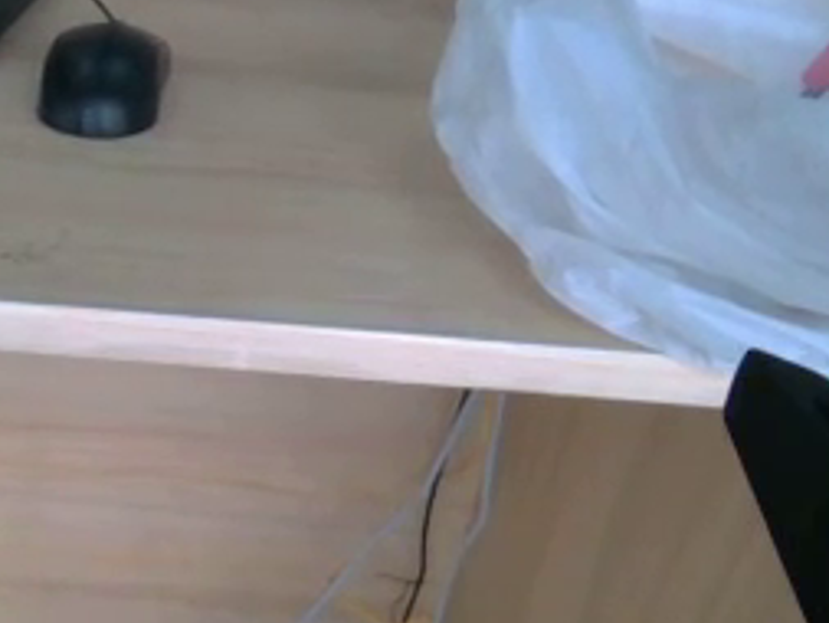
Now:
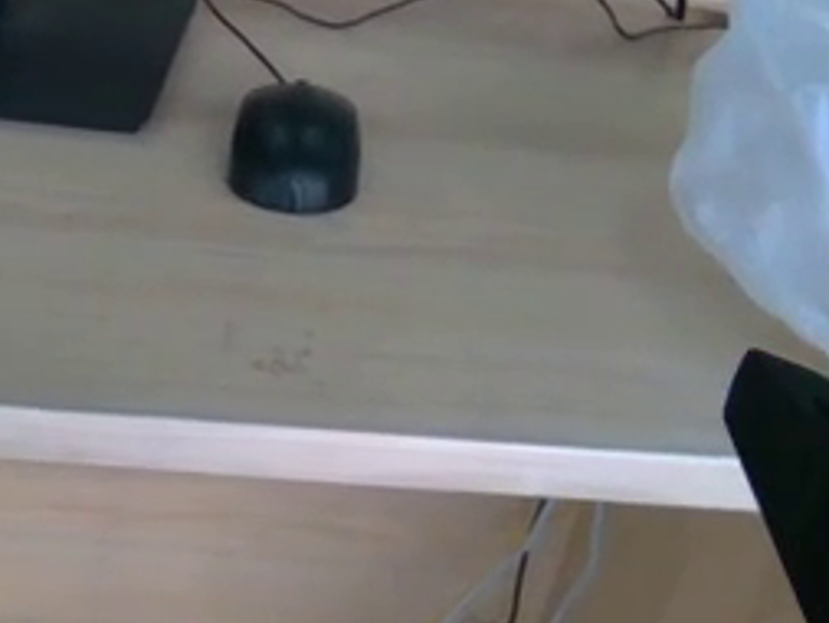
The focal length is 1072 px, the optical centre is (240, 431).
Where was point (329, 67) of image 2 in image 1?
[175, 18]
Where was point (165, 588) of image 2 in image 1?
[85, 542]
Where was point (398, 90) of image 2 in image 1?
[236, 39]
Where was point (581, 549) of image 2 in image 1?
[477, 503]
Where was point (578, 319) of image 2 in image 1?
[327, 227]
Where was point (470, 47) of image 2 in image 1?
[323, 4]
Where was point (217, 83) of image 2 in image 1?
[63, 30]
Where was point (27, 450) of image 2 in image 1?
out of view
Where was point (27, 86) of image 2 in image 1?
out of view
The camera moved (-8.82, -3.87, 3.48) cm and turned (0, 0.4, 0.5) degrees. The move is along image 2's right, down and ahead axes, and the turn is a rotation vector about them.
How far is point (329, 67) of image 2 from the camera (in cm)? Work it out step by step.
Same point in image 1: (175, 18)
Lens distortion: small
Without the rotation = (175, 18) rotated by (0, -0.4, -0.5) degrees = (164, 18)
Shift in x = 164 - 329 = -165 px
Pixels from centre = 164 - 240 = -76 px
Depth = (focal length * move right - pixels from centre * move ahead) / shift = (1072 * (-8.82) - (-76) * 3.48) / (-165) = (-9455.04 - (-264.48)) / (-165) = -9190.56 / (-165) = 55.7 cm
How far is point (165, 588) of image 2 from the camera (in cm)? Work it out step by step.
Same point in image 1: (85, 542)
Lens distortion: small
Without the rotation = (85, 542) rotated by (0, -0.4, -0.5) degrees = (78, 543)
Shift in x = 78 - 165 = -87 px
Pixels from centre = 78 - 240 = -162 px
Depth = (focal length * move right - pixels from centre * move ahead) / shift = (1072 * (-8.82) - (-162) * 3.48) / (-87) = (-9455.04 - (-563.76)) / (-87) = -8891.28 / (-87) = 102.2 cm
